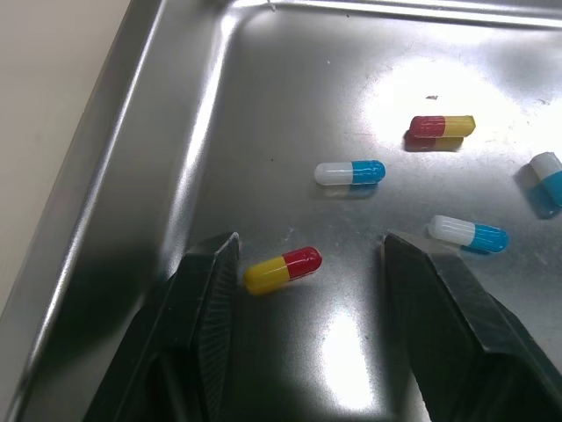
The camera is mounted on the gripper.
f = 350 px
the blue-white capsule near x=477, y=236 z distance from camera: 10 cm.
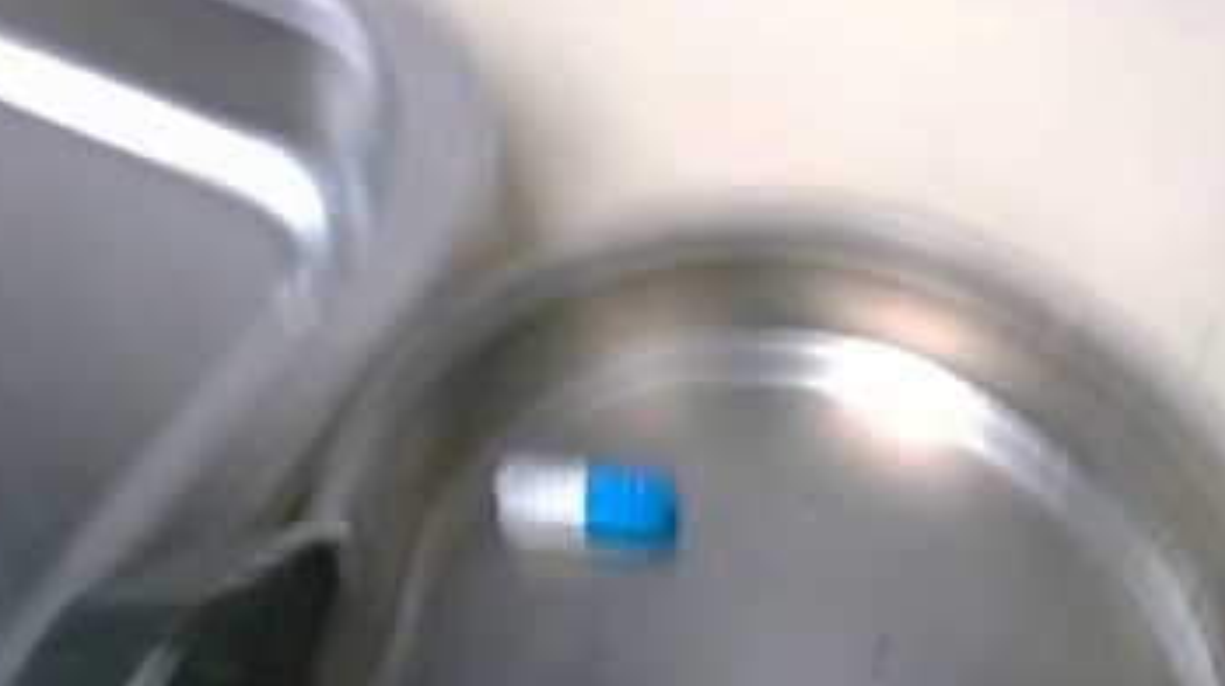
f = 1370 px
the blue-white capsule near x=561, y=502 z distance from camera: 17 cm.
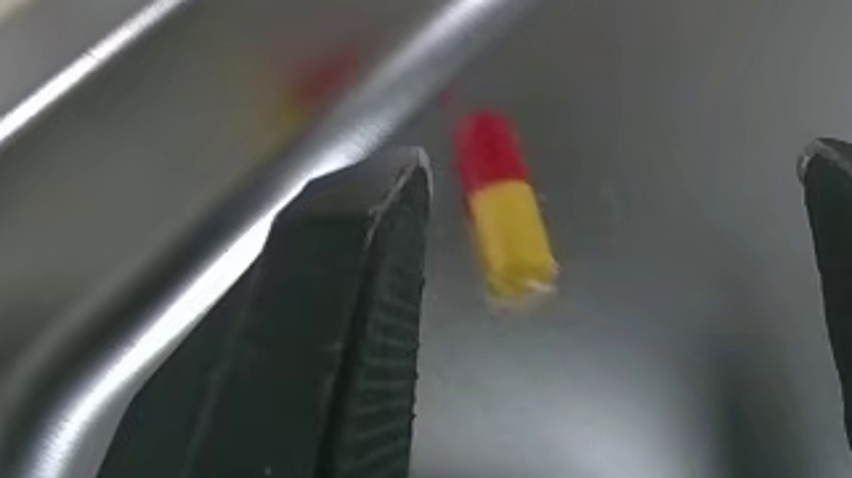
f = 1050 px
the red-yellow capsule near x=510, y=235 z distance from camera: 12 cm.
